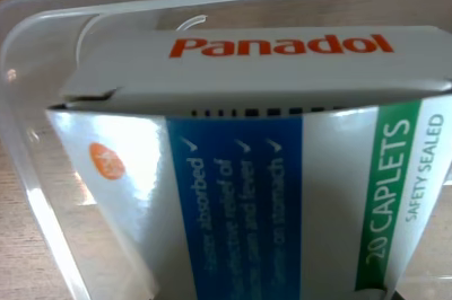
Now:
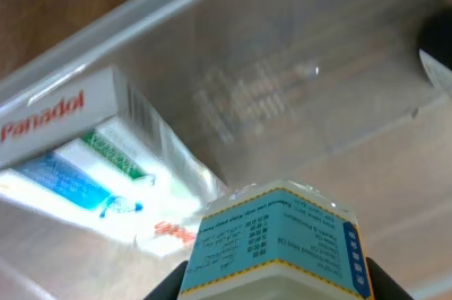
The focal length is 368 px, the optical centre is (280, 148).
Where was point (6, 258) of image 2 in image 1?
[46, 155]
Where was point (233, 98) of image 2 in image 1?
hidden
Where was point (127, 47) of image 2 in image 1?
[301, 4]
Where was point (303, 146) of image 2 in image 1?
hidden
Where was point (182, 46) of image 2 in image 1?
[350, 26]
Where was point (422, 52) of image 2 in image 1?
out of view
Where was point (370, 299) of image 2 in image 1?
on the gripper
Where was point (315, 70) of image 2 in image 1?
hidden
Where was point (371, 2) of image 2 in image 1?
out of view
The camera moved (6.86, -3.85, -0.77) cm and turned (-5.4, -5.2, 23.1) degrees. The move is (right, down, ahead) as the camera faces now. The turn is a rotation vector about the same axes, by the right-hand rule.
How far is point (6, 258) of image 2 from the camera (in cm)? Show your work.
Match in image 1: (46, 155)
Lens distortion: too large to triangulate
Estimated depth ≈ 23.8 cm
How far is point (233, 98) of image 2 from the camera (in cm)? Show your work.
Match in image 1: hidden, so can't triangulate
Estimated depth ≈ 19.6 cm
